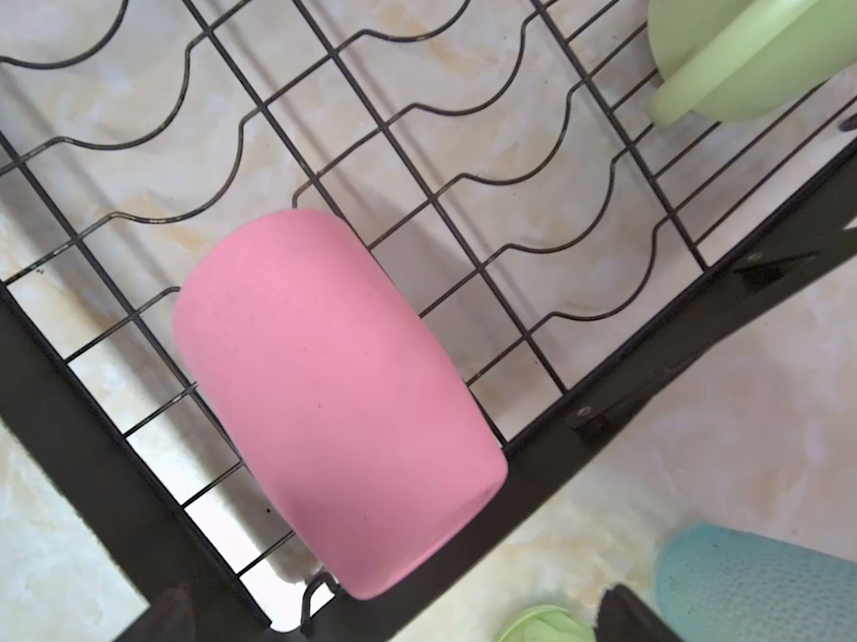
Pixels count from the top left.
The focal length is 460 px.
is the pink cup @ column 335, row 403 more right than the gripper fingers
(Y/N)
N.
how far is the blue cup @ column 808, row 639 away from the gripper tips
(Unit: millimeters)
From the end effector fingertips to the blue cup @ column 808, row 639 it is 167 millimeters.
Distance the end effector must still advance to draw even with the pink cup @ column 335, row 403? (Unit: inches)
Moving straight along its axis, the tool tip reaches the level of the pink cup @ column 335, row 403 after 1.9 inches.
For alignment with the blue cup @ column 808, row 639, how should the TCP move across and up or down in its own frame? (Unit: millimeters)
In the gripper's frame, pointing the fingers straight at the blue cup @ column 808, row 639 calls for a shift of 147 millimeters right and 69 millimeters down.
